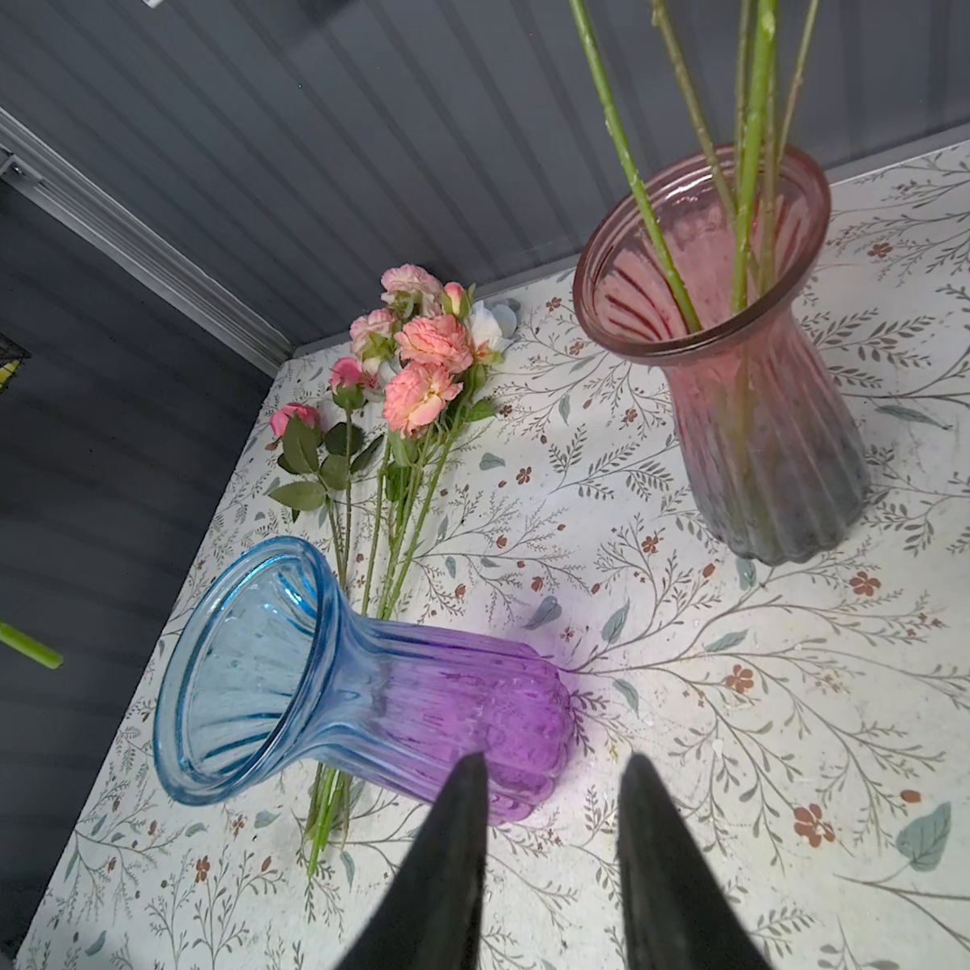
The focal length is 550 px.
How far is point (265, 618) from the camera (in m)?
0.262
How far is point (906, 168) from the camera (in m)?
0.439
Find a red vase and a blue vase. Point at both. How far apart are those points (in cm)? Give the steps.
Red vase: pixel (768, 433), depth ≈ 25.1 cm
Blue vase: pixel (254, 639), depth ≈ 26.2 cm
Offset across the image ≈ 25.9 cm
Depth offset = 26.2 - 25.1 = 1.1 cm
Total distance = sqrt(offset across the image^2 + depth offset^2) = sqrt(25.9^2 + 1.1^2) = 25.9 cm
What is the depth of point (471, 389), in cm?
56.6
